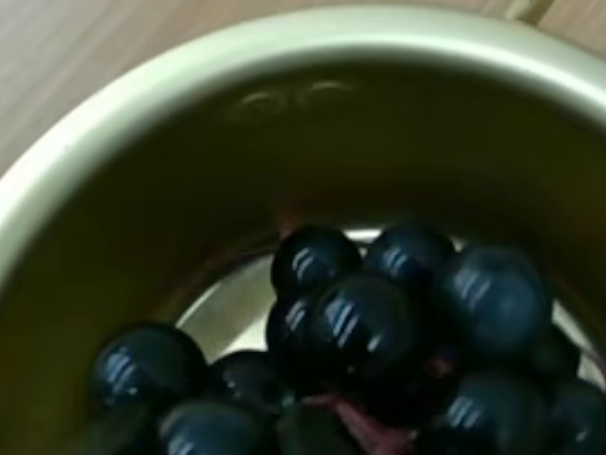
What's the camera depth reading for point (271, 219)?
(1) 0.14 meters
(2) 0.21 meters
(2) 0.21 meters
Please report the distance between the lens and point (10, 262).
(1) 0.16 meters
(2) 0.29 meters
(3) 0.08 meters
(1) 0.16 meters
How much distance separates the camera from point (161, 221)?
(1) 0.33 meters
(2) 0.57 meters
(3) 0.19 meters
(3) 0.19 meters
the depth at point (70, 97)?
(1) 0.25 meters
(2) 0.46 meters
(1) 0.25 meters
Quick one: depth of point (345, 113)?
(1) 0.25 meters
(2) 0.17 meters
(2) 0.17 meters
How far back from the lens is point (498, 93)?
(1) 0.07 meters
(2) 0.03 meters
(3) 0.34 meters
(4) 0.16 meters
(4) 0.16 meters
